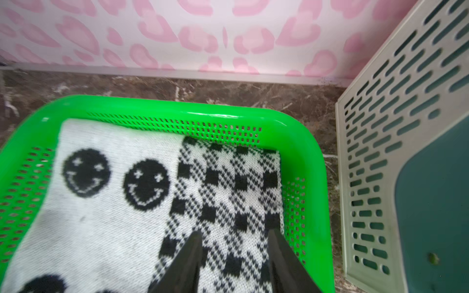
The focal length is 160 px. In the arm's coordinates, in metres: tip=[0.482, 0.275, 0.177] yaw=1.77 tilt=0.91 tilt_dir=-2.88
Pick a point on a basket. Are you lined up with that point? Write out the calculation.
Basket: at (253, 127)
Spot straight below the gripper: (240, 236)
Offset right in the image ≈ 0.018 m
Offset up in the image ≈ 0.113 m
Image right, in the arm's axes = (cos(yaw), sin(yaw)) = (cos(1.77), sin(1.77)) = (-0.198, 0.980)
Image up, in the arm's axes = (-sin(yaw), cos(yaw)) = (-0.980, -0.198)
Move = offset right × image right + offset up × image up = 0.018 × (-0.198, 0.980) + 0.113 × (-0.980, -0.198) = (-0.114, -0.005) m
Target = tip + move = (0.482, 0.275) + (-0.114, -0.005) = (0.368, 0.270) m
Distance to move = √((-0.114)² + (-0.005)²) = 0.114 m
Lined up (within 0.02 m)? 0.114 ≥ 0.02, so no
